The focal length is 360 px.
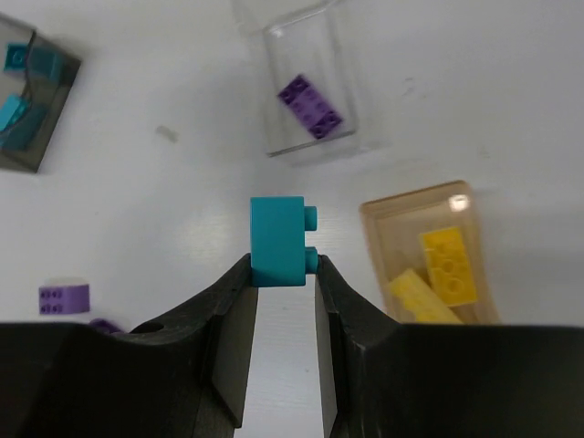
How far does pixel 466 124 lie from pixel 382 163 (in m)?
0.081

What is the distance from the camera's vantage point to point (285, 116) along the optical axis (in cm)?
36.1

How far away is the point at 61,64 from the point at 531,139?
1.632 feet

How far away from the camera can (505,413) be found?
0.096 feet

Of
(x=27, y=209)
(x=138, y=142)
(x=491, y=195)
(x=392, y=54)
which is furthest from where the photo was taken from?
(x=27, y=209)

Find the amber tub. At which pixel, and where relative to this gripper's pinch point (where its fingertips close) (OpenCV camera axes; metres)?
[411,214], offset (0.107, -0.020, 0.177)

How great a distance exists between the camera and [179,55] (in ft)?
1.296

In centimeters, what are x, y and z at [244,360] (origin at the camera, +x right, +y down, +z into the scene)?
(-1.8, 4.5, 11.2)

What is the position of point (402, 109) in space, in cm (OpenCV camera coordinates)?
(9.6, -10.0, 33.3)

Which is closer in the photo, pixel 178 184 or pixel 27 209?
pixel 178 184

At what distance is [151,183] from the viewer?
395 mm

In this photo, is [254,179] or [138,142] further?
[138,142]

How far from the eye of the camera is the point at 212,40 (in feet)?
1.266

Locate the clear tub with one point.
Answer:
(301, 55)

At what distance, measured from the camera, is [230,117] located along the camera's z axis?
1.233 ft

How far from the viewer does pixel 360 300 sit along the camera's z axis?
9.5 centimetres

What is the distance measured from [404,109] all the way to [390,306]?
0.597ft

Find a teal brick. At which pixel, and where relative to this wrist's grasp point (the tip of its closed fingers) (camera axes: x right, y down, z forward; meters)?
[278,239], offset (-0.002, -0.011, -0.018)

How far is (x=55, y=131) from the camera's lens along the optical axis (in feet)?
1.416

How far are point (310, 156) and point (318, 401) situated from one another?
23.5 centimetres
